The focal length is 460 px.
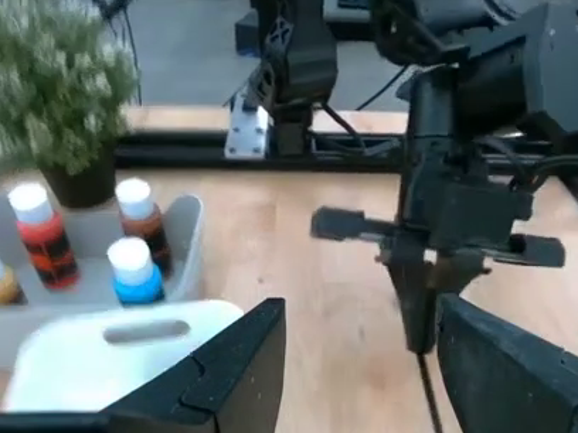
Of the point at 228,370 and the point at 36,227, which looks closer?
the point at 228,370

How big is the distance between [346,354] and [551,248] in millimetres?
180

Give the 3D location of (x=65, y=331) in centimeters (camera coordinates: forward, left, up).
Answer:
(30.5, 14.6, -7.6)

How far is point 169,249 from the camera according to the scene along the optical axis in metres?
0.43

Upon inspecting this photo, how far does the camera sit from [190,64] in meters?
3.02

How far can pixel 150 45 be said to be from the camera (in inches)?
128.00

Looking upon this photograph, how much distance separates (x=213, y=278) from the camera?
0.45 metres

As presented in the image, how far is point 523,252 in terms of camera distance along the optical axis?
31.2cm

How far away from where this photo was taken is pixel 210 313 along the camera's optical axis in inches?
12.58

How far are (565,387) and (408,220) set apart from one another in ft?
0.84

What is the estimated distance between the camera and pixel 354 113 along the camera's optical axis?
71.4cm

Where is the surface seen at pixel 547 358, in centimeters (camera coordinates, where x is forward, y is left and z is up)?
(6.9, -4.1, -2.2)

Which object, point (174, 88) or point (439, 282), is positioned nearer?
point (439, 282)

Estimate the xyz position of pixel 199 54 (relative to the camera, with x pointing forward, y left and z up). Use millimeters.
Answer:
(3148, 598, 1086)

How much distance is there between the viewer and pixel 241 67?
3.01 metres

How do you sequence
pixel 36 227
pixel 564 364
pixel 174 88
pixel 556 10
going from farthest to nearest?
pixel 174 88 > pixel 36 227 > pixel 556 10 > pixel 564 364

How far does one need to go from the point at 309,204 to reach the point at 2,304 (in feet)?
1.05

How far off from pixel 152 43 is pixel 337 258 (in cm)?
325.4

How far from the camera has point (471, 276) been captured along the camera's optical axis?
0.30m

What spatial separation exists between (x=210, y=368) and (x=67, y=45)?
422 millimetres

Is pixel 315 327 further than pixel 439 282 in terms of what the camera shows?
Yes

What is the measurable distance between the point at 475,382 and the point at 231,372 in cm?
4.6

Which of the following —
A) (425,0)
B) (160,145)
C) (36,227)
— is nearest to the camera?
(425,0)
